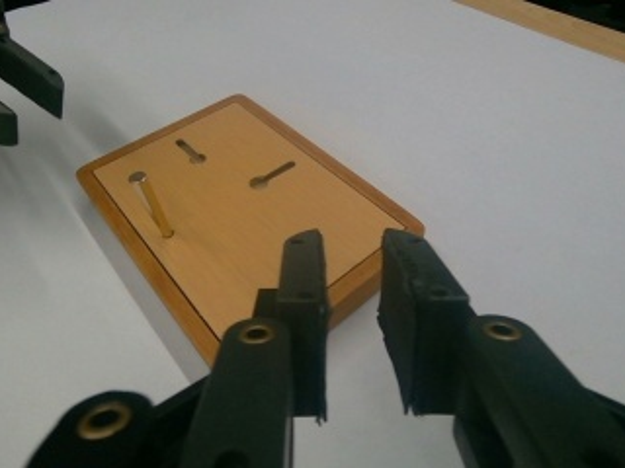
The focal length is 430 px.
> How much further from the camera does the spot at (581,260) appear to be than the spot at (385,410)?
Around 4.3 centimeters deeper.
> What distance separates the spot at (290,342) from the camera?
About 6.8 centimeters from the camera.
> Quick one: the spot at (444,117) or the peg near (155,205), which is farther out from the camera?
The spot at (444,117), by depth.
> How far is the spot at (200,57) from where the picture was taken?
The camera is 36.8 centimeters from the spot at (200,57).
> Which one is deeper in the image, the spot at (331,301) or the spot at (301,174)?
The spot at (301,174) is more distant.
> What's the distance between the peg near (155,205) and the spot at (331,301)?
Roughly 9.7 centimeters in a straight line.
